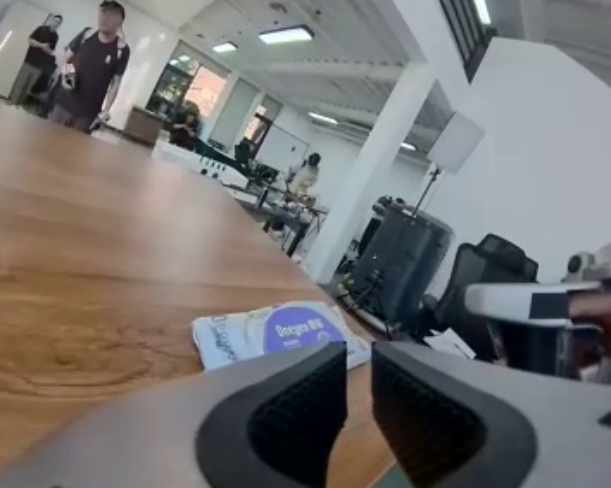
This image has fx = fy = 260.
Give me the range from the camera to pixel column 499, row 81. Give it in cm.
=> 212.1
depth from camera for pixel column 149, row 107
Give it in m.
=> 4.832
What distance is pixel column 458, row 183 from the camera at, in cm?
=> 243.4
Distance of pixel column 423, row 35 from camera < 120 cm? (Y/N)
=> N
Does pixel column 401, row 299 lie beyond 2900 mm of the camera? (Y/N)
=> N
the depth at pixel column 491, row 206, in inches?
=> 86.2
